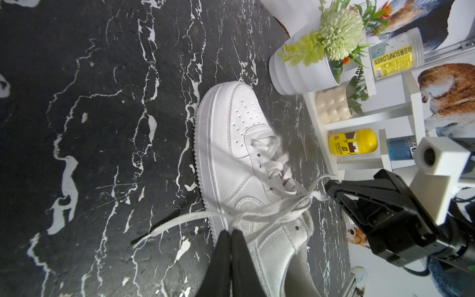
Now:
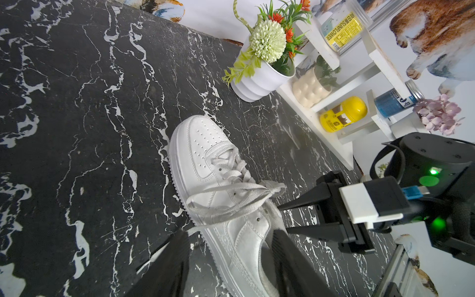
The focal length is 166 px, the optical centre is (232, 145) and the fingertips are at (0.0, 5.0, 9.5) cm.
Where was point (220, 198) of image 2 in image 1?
[252, 188]
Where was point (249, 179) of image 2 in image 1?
[289, 177]
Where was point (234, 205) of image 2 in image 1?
[270, 203]
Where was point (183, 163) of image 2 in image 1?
[216, 132]
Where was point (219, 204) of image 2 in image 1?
[249, 194]
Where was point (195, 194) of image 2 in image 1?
[222, 173]
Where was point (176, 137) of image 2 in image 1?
[214, 99]
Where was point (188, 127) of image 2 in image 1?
[232, 92]
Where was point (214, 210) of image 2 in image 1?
[241, 199]
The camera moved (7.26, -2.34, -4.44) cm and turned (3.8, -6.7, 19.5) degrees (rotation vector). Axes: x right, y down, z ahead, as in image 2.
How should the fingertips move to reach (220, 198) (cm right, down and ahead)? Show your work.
Match in image 1: (252, 188)
Lens distortion: small
With the camera's turn undone = (252, 188) rotated by (-3.8, 6.7, -19.5) degrees = (288, 188)
Shift in x = 288 − 220 = 68 px
Pixels from centre = 288 − 232 = 56 px
Depth = (focal length × move right − pixels from centre × move ahead) / shift = (166 × 7.26 − 56 × (-4.44)) / 68 = (1205.16 − (-248.64)) / 68 = 1453.8 / 68 = 21.4 cm
Right of the camera ≈ -1.5 cm
Down from the camera ≈ 6.5 cm
From the fingertips = (right, down, depth) − fingertips = (-1.5, 6.5, 21.4) − (0.0, 5.0, 9.5) = (-1.5, 1.5, 11.9) cm
Between the fingers? no
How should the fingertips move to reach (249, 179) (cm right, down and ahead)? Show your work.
Match in image 1: (289, 177)
Lens distortion: small
With the camera's turn undone = (289, 177) rotated by (-3.8, 6.7, -19.5) degrees = (322, 165)
Shift in x = 322 − 249 = 73 px
Pixels from centre = 322 − 232 = 90 px
Depth = (focal length × move right − pixels from centre × move ahead) / shift = (166 × 7.26 − 90 × (-4.44)) / 73 = (1205.16 − (-399.6)) / 73 = 1604.76 / 73 = 22.0 cm
Right of the camera ≈ 2.2 cm
Down from the camera ≈ 4.2 cm
From the fingertips = (right, down, depth) − fingertips = (2.2, 4.2, 22.0) − (0.0, 5.0, 9.5) = (2.2, -0.8, 12.5) cm
Between the fingers? no
